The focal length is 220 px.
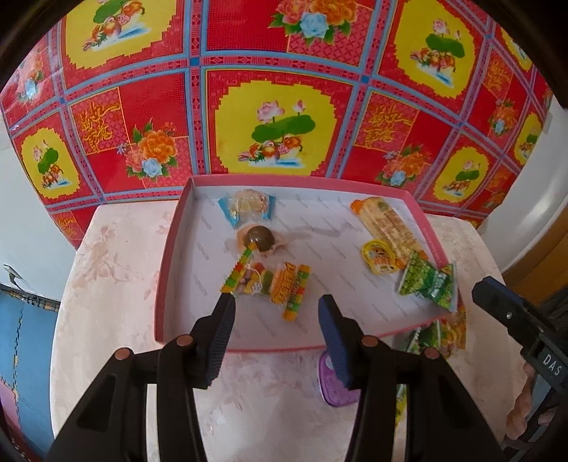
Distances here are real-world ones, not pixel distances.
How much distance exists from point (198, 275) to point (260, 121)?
0.151 meters

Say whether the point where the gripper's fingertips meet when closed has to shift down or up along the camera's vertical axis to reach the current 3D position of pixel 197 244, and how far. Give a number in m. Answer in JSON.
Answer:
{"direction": "up", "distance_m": 0.033}

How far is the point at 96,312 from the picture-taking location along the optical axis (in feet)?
0.462

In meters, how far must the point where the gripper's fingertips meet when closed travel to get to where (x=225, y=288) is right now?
0.048

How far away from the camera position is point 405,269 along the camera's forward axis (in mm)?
212

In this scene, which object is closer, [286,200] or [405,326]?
[405,326]

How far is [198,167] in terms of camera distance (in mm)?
210

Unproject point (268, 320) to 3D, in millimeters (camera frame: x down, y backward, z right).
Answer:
(63, -166, -5)

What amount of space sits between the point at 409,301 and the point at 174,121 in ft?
0.956

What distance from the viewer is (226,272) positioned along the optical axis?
18.7cm

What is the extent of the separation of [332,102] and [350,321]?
0.596 feet

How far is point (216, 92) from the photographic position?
0.149 m

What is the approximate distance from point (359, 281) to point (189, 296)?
15.7 cm

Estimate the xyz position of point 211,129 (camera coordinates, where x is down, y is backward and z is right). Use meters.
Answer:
(-0.106, -0.178, -0.059)

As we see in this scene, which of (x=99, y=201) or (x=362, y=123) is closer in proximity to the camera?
(x=362, y=123)

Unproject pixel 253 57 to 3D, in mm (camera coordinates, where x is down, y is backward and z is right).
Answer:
(-148, -126, -17)

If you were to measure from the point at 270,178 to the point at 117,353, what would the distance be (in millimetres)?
212

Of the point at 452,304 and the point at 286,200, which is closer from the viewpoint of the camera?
the point at 452,304

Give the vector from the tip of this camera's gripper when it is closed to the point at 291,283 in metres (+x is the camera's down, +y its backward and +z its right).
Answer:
(-0.003, -0.034, 0.013)

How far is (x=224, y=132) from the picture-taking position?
7.19 inches

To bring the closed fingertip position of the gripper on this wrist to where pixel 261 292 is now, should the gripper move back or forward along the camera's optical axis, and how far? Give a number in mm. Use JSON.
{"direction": "forward", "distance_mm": 29}

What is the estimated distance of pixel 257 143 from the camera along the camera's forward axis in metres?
0.197

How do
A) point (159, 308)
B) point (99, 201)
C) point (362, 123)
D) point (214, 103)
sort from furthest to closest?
1. point (99, 201)
2. point (362, 123)
3. point (214, 103)
4. point (159, 308)

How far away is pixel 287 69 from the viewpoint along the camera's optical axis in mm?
138

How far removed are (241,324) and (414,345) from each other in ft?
0.460

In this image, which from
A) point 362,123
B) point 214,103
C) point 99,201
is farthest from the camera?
point 99,201

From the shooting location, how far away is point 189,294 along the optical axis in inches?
6.68
